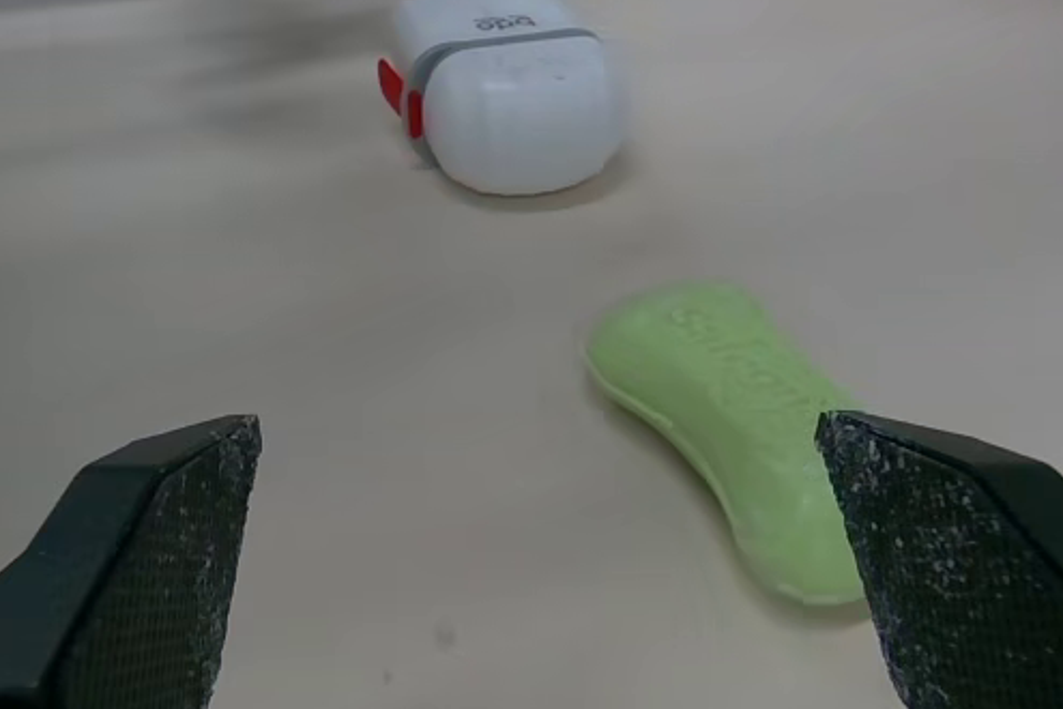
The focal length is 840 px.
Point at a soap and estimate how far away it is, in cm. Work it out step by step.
Location: (735, 439)
Edges: (705, 482), (829, 380)
Apparent size = √((829 − 705)² + (482 − 380)²) = 161 px
Real size ≈ 3.5 cm
Distance = focal length × real size / apparent size = 840 × 3.5 / 161 = 18.3 cm
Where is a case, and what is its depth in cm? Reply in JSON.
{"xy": [510, 82], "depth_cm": 23.8}
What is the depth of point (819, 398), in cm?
17.8
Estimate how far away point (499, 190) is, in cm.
25.7
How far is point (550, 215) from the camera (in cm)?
26.1
